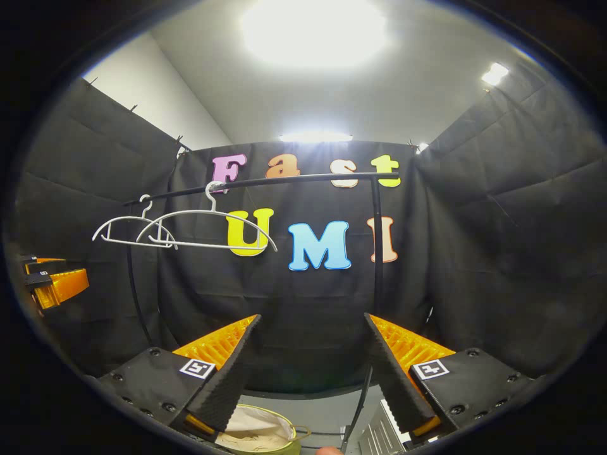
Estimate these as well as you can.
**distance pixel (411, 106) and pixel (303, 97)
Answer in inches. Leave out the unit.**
57.2

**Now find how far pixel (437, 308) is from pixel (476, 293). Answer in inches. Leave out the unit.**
11.2

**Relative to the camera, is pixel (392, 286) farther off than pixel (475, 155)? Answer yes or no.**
yes

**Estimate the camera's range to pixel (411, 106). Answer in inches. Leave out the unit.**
78.1

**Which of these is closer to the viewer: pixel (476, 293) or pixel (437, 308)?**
pixel (476, 293)

